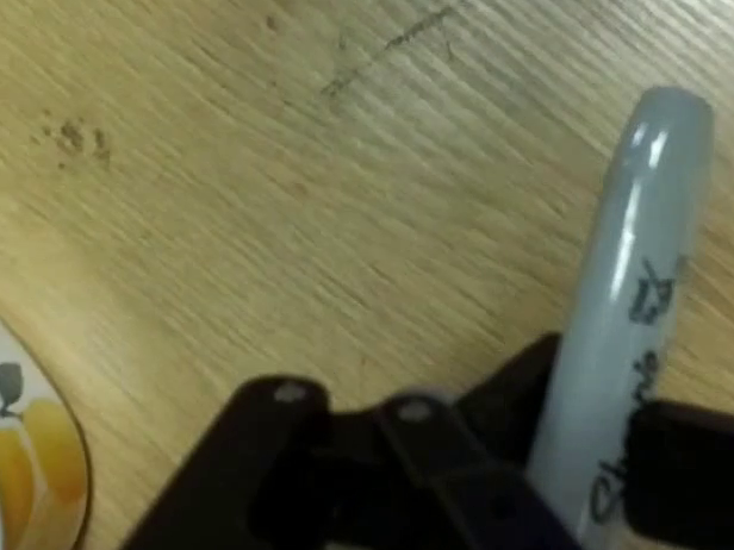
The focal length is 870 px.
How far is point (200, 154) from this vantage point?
25.6 cm

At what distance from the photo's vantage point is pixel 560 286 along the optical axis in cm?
24.5

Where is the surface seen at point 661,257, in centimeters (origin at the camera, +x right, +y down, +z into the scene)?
(4.7, -0.3, 13.8)

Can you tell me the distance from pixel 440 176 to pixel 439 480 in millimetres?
154

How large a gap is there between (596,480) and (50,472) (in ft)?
0.506

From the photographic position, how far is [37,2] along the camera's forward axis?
26.1 cm

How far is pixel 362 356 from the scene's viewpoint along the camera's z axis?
25.3 cm

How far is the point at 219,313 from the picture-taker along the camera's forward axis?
25.7cm

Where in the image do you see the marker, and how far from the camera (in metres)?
(628,301), 0.137 metres

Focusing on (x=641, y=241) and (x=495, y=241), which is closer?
(x=641, y=241)

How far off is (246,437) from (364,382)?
137 millimetres

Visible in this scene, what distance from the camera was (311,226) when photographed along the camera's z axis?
25.3 cm

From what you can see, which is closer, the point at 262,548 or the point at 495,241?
the point at 262,548

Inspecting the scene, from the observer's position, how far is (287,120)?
0.253m

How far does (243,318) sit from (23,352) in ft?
0.206

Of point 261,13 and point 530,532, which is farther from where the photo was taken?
point 261,13

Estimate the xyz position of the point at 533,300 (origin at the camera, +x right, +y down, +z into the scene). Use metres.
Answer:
(0.047, 0.007, 0.246)

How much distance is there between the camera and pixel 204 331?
0.257 m
